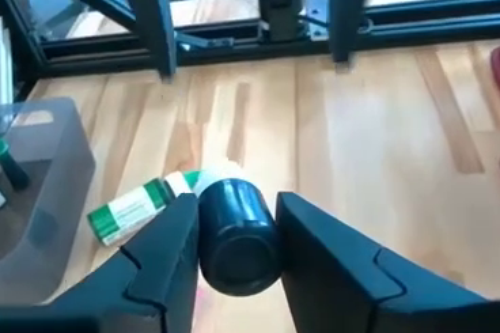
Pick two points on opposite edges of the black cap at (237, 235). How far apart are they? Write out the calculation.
Real span ≈ 2.8 cm
Edge pixels: (232, 179), (243, 295)
Span in the image = √((243 − 232)² + (295 − 179)²) = 117 px
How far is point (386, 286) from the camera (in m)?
0.062
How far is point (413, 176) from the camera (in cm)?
40.1
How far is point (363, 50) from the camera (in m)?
0.545
